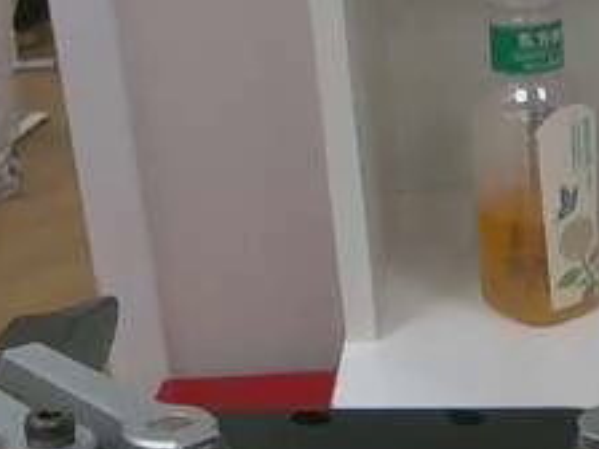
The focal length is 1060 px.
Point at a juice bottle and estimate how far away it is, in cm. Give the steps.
Location: (536, 148)
Edge pixels: (474, 147), (594, 140)
Size in pixels = √((594 − 474)² + (147 − 140)²) = 120 px
Physical size ≈ 6.6 cm
Distance from the camera = focal length × physical size ÷ size in pixels = 1060 × 6.6 ÷ 120 = 58.3 cm
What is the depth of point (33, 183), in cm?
335.2
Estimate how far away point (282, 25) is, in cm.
81.9
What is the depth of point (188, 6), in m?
0.826
